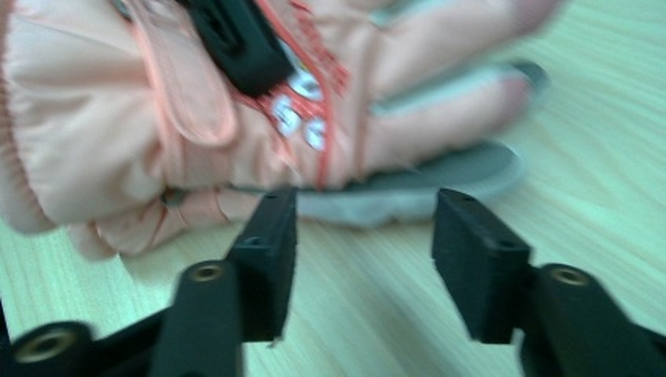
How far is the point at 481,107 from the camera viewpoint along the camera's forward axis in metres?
0.13

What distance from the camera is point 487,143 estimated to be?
0.546ft

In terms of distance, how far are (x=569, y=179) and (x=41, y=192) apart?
8.71 inches

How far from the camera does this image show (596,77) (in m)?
0.18

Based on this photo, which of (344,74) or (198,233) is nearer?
(344,74)

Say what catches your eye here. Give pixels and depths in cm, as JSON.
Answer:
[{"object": "glove", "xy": [126, 118], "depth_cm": 13.2}]

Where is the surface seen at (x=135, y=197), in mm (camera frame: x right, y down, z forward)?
(-82, 4, 142)

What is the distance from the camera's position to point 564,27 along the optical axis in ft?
0.67

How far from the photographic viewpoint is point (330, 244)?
0.503 feet

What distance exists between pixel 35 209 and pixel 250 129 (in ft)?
0.29

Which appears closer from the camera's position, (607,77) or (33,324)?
(33,324)

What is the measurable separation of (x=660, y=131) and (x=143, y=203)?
9.53 inches

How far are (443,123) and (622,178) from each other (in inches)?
3.54

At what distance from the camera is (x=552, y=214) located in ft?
0.49

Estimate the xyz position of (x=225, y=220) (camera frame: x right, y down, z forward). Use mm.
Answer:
(-52, 16, 164)

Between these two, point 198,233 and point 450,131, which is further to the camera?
point 198,233

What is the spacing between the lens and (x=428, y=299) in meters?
0.14

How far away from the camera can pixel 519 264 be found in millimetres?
69
